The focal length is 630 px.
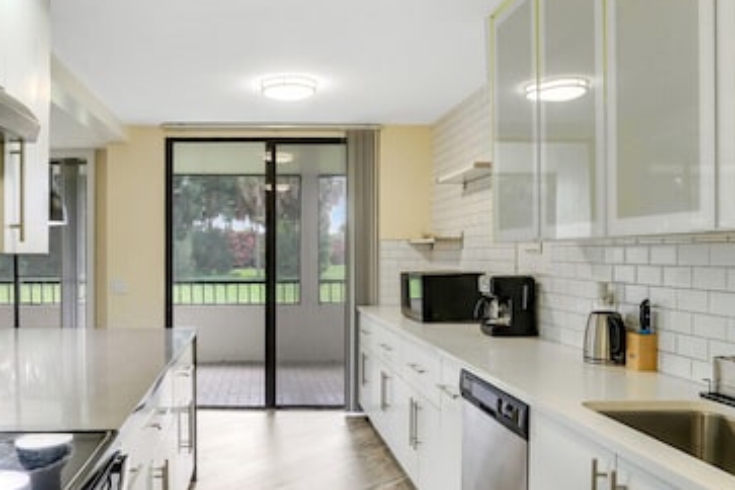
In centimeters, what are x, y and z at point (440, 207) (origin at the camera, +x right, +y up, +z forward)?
(54, 30, 516)

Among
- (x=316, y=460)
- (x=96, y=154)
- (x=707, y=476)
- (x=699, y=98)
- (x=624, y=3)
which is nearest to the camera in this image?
(x=707, y=476)

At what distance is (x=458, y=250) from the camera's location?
15.8 ft

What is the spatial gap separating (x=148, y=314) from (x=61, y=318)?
3.16 ft

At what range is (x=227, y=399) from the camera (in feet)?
17.4

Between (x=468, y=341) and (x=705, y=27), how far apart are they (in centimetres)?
192

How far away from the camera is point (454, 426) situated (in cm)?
272

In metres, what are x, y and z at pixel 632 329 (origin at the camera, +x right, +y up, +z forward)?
(0.97, -0.32, 2.55)

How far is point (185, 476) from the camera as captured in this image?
3.01 metres

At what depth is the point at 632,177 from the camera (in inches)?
76.4

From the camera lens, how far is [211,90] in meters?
4.05

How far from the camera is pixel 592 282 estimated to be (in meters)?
2.93

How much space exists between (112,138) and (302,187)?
165 centimetres

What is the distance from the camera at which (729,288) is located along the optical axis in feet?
6.92

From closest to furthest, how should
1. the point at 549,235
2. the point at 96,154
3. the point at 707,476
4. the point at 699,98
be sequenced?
1. the point at 707,476
2. the point at 699,98
3. the point at 549,235
4. the point at 96,154

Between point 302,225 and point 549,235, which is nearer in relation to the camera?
point 549,235

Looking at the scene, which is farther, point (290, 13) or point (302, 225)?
point (302, 225)

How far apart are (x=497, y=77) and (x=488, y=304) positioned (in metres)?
1.21

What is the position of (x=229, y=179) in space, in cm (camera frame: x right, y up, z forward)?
(-122, 58, 538)

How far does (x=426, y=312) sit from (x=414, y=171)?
5.67 feet

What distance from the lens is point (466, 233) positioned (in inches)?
181

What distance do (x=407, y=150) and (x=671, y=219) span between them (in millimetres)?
3723

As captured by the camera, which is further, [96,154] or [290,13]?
[96,154]
